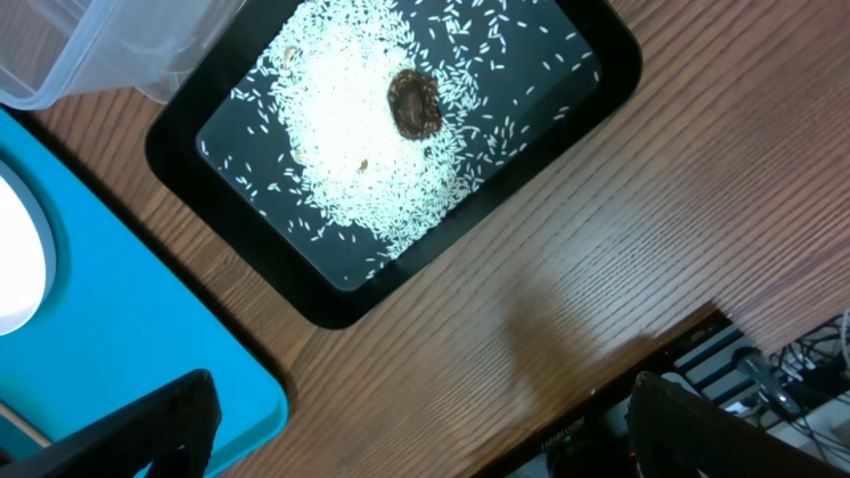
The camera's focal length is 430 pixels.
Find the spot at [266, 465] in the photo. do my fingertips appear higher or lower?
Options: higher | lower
higher

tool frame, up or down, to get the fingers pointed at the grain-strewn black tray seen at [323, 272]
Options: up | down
down

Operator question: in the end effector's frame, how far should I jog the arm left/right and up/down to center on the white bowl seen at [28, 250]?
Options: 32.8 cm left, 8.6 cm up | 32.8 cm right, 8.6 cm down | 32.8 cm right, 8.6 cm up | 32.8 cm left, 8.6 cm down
32.8 cm left, 8.6 cm down

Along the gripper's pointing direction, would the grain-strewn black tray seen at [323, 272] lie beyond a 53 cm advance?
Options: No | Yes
No

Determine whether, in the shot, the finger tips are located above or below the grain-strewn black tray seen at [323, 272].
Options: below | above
below

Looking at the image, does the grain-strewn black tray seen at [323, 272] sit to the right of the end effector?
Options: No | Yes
No

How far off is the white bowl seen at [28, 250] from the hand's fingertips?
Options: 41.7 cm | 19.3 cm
41.7 cm

